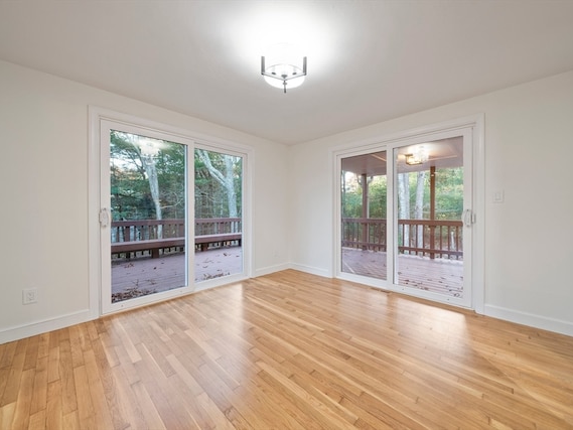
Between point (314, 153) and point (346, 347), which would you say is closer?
point (346, 347)

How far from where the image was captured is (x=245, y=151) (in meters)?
4.01

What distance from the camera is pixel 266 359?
1.83 m

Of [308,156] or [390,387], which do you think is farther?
[308,156]

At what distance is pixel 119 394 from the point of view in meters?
1.53

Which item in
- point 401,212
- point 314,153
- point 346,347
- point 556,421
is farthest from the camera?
point 314,153

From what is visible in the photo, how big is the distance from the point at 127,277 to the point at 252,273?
1765 millimetres

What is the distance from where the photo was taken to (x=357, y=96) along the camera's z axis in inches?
102

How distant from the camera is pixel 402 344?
1.97 m

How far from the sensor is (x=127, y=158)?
9.52 feet

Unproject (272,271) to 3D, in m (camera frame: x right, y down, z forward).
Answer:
(-0.24, 1.04, 4.40)

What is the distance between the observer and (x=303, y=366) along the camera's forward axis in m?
1.74

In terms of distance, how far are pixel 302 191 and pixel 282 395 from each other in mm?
3426

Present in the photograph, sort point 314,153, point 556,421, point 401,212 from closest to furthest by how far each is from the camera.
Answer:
1. point 556,421
2. point 401,212
3. point 314,153

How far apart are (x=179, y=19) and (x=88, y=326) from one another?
9.25 feet

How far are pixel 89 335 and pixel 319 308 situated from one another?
2.24 meters

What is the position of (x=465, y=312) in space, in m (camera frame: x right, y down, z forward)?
(2.01, 1.09, 2.56)

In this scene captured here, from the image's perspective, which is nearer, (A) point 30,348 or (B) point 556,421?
(B) point 556,421

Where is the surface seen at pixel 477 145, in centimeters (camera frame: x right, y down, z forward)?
(215, -78, 256)

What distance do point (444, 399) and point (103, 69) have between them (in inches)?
144

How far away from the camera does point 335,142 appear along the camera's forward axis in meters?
3.98

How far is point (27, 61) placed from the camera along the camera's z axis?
85.0 inches

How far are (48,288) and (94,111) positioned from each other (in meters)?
1.81
